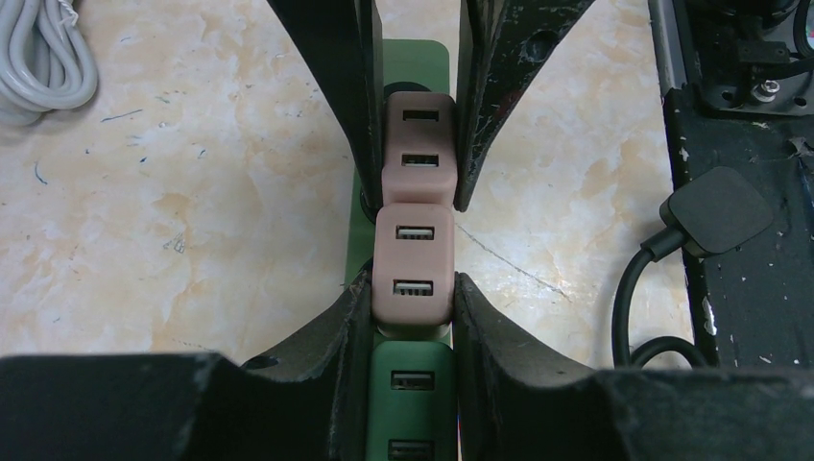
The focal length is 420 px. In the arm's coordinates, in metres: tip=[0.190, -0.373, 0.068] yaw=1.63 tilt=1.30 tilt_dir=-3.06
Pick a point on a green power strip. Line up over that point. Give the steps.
Green power strip: at (414, 408)
Going straight down, the gripper lands at: (413, 284)
Error right in the image ~ 0.002 m
Error up in the image ~ -0.041 m
Image right, in the arm's axes = (cos(yaw), sin(yaw)) = (cos(1.63), sin(1.63)) = (-0.059, 0.998)
Image up, in the arm's axes = (-sin(yaw), cos(yaw)) = (-0.998, -0.059)
Move = error right * image right + error up * image up = 0.002 * (-0.059, 0.998) + (-0.041) * (-0.998, -0.059) = (0.041, 0.004) m
Target = tip + move = (0.190, -0.373) + (0.041, 0.004) = (0.231, -0.369) m
Distance to move = sqrt(0.041**2 + 0.004**2) = 0.041 m
Lined up already (within 0.02 m)? 0.041 >= 0.02, so no
